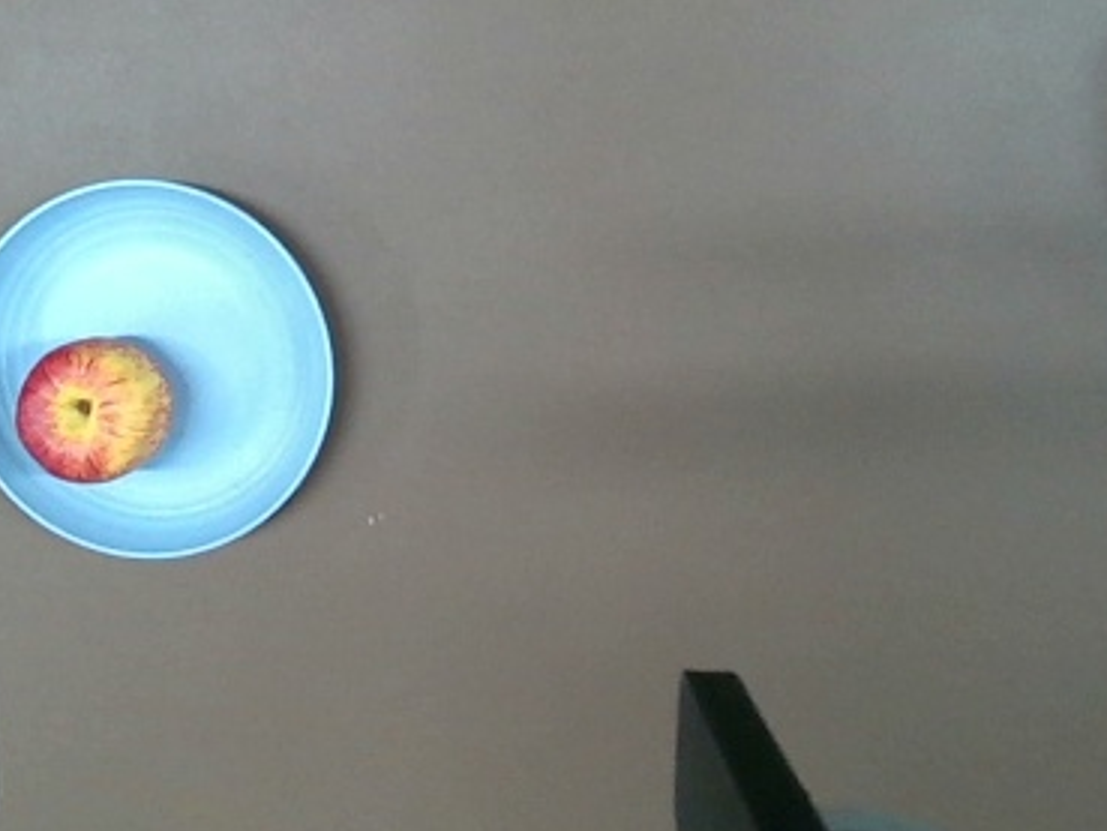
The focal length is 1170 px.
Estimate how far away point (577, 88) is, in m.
0.592
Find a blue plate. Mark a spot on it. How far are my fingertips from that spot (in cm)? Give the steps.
Where the fingertips would meet: at (338, 737), depth ≈ 16.4 cm
Blue plate: at (208, 316), depth ≈ 61.3 cm
Forward = object depth − fingertip depth = 61.3 − 16.4 = 44.9 cm
Right of the fingertips ≈ -9.6 cm
Down from the fingertips ≈ -5.2 cm
Total distance = √(forward² + right² + down²) = √(44.9² + (-9.6)² + (-5.2)²) = 46.2 cm
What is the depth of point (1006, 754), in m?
0.619
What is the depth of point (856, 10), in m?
0.579
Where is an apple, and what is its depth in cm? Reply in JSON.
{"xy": [94, 409], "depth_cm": 56.2}
